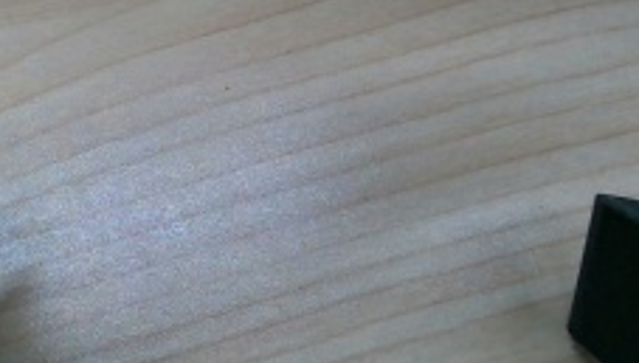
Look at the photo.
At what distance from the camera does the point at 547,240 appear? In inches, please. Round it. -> About 6 inches from the camera.
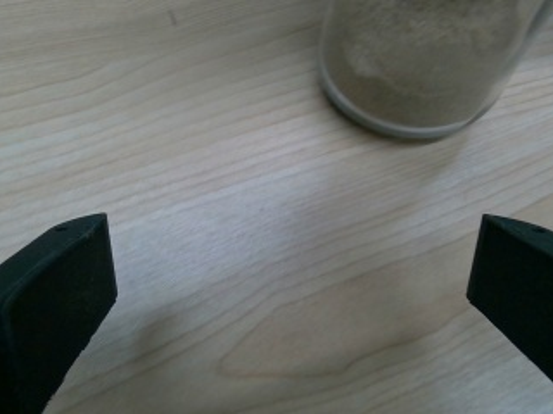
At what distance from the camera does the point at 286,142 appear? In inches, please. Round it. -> About 6 inches from the camera.
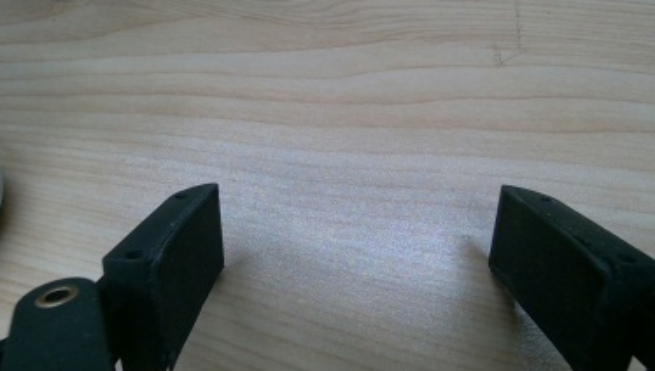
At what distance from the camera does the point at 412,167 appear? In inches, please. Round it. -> About 4 inches from the camera.
